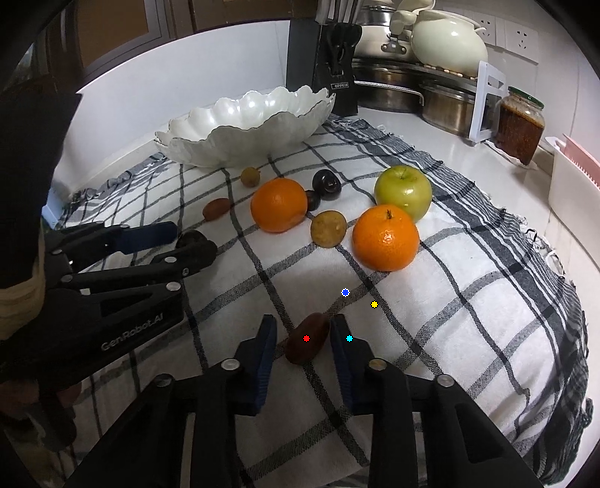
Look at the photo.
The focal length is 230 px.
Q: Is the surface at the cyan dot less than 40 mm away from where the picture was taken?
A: No
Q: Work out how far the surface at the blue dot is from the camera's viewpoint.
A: ~147 mm
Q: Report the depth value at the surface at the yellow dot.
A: ~139 mm
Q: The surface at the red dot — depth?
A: ~115 mm
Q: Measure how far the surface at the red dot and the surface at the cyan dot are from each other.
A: ~31 mm
